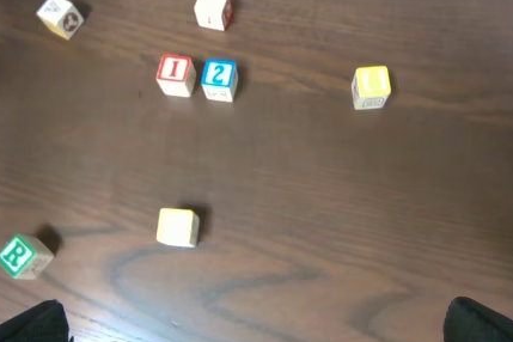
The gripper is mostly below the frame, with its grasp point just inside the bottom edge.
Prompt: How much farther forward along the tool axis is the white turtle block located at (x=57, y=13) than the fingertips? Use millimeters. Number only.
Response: 389

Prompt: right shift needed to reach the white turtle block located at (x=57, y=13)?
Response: No

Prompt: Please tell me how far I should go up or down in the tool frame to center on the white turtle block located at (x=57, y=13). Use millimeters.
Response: up 69

